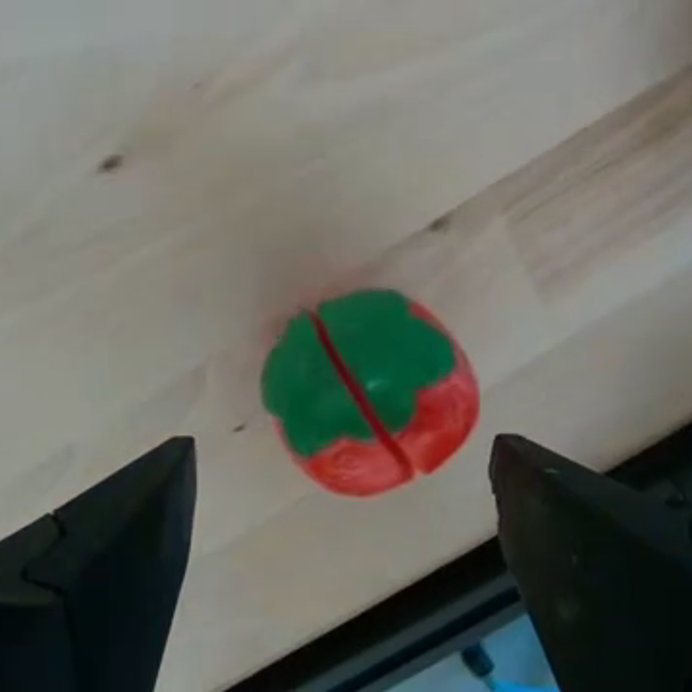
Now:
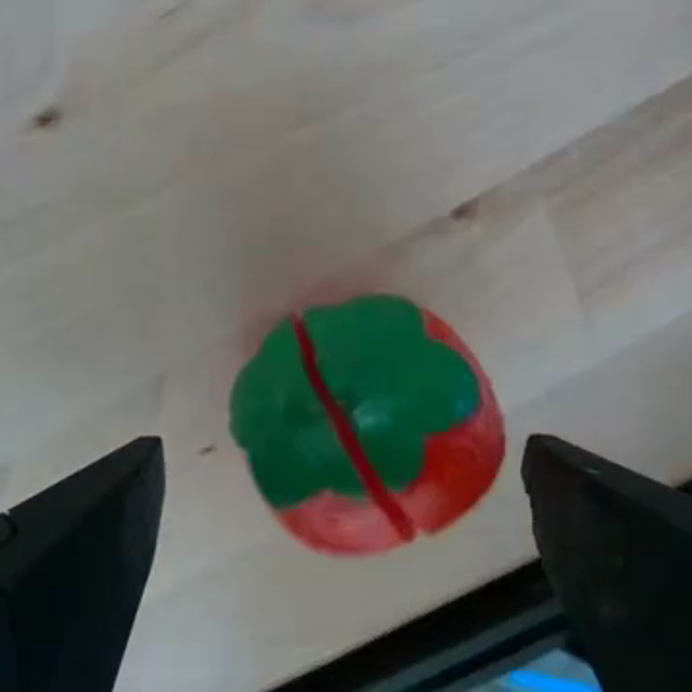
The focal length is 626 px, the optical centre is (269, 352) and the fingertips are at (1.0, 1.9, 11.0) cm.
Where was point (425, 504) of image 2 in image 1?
[420, 446]
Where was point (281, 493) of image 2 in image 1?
[305, 443]
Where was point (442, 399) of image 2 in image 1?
[427, 364]
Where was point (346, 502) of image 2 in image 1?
[358, 445]
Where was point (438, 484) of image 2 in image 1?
[430, 431]
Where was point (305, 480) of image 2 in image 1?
[326, 430]
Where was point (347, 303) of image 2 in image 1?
[348, 297]
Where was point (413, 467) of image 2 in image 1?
[409, 416]
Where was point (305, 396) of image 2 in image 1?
[323, 367]
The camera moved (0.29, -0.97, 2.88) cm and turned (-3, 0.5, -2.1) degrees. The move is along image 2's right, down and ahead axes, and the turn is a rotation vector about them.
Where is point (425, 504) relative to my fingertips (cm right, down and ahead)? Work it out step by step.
Match in image 1: (420, 446)
Lens distortion: small
Corrected for the turn = (420, 446) rotated by (3, -0.5, 2.1) degrees = (410, 418)
Disparity in y = 418 - 504 = -86 px
Pixels from centre = 418 - 352 = 66 px
Depth = (focal length × move down - pixels from centre × move ahead) / disparity = (626 × (-0.97) - 66 × 2.88) / (-86) = (-607.22 - 190.08) / (-86) = -797.3 / (-86) = 9.3 cm
Right of the camera = (x - centre x) × depth / focal length = (425 - 269) × 9.3 / 626 = 2.3 cm
Down from the camera = (y - centre y) × depth / focal length = (504 - 352) × 9.3 / 626 = 2.3 cm
From the fingertips = (right, down, depth) - fingertips = (2.3, 2.3, 9.3) - (1.0, 1.9, 11.0) = (1.3, 0.4, -1.7) cm
If I closed now, would that point be between the fingertips? yes
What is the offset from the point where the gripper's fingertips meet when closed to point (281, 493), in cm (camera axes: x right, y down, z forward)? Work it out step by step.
Match in image 1: (305, 443)
Lens distortion: small
Corrected for the turn = (305, 443) rotated by (3, -0.5, 2.1) degrees = (297, 411)
Disparity in y = 411 - 493 = -82 px
Pixels from centre = 411 - 352 = 59 px
Depth = (focal length × move down - pixels from centre × move ahead) / disparity = (626 × (-0.97) - 59 × 2.88) / (-82) = (-607.22 - 169.92) / (-82) = -777.14 / (-82) = 9.5 cm
Right of the camera = (x - centre x) × depth / focal length = (281 - 269) × 9.5 / 626 = 0.2 cm
Down from the camera = (y - centre y) × depth / focal length = (493 - 352) × 9.5 / 626 = 2.1 cm
From the fingertips = (right, down, depth) - fingertips = (0.2, 2.1, 9.5) - (1.0, 1.9, 11.0) = (-0.8, 0.2, -1.5) cm
If I closed now, would that point be between the fingertips? yes
